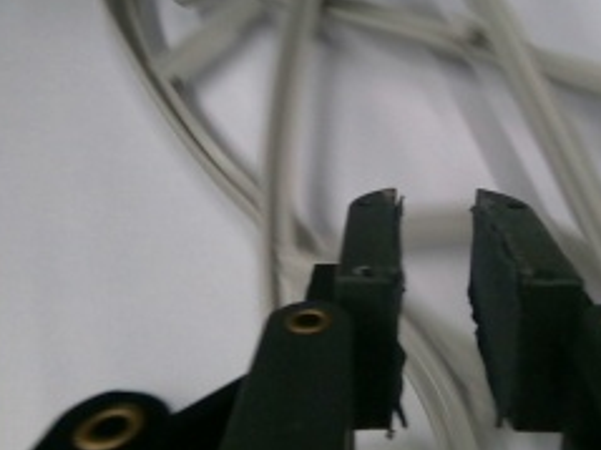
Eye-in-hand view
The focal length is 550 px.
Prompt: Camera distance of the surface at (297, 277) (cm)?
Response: That's 18.0 centimeters.

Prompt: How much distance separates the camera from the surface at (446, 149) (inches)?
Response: Looks like 7.3 inches.

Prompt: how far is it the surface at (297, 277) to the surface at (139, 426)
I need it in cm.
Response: Looks like 11.6 centimeters.

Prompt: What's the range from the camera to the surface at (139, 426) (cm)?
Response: Maybe 6.6 centimeters.

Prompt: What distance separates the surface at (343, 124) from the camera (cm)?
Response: Depth: 19.9 centimeters.

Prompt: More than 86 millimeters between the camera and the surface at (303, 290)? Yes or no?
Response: Yes.

